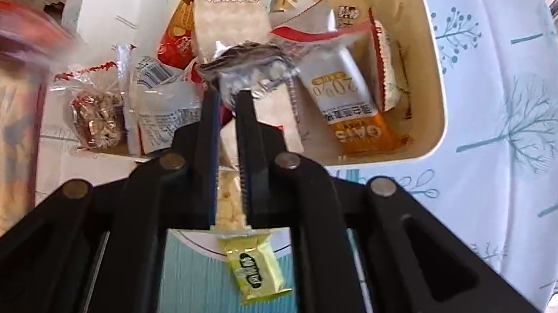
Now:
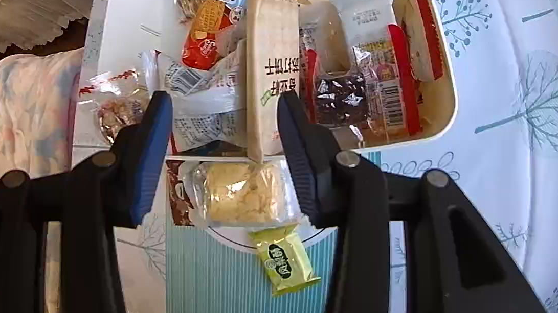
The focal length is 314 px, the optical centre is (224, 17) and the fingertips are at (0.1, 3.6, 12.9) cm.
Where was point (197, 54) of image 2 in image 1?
[173, 51]
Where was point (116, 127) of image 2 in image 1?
[94, 122]
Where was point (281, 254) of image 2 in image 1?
[252, 263]
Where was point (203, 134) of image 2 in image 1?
[167, 133]
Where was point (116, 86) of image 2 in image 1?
[93, 77]
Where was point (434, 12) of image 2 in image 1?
[428, 27]
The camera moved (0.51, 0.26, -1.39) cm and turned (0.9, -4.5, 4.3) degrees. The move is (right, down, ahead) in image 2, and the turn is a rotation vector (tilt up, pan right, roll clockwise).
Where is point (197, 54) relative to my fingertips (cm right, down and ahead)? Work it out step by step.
Same point in image 1: (173, 51)
Lens distortion: small
With the camera's turn undone = (173, 51) rotated by (-0.9, 4.5, -4.3) degrees = (201, 58)
Parallax in x = 201 - 197 = 4 px, too small to triangulate
Depth by eye ≈ 28.6 cm
Right of the camera = (x - centre x) * depth / focal length = (197 - 224) * 28.6 / 314 = -2.5 cm
Down from the camera = (y - centre y) * depth / focal length = (54 - 17) * 28.6 / 314 = 3.4 cm
From the fingertips = (right, down, depth) - fingertips = (-2.5, 3.4, 28.6) - (0.1, 3.6, 12.9) = (-2.6, -0.2, 15.7) cm
Between the fingers? no
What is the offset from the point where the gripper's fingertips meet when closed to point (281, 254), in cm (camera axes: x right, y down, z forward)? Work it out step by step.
Same point in image 1: (252, 263)
Lens distortion: too large to triangulate
Depth by eye ≈ 21.1 cm
Right of the camera ≈ 5.0 cm
Down from the camera ≈ 20.6 cm
From the fingertips = (right, down, depth) - fingertips = (5.0, 20.6, 21.1) - (0.1, 3.6, 12.9) = (4.9, 17.0, 8.2) cm
Between the fingers? no
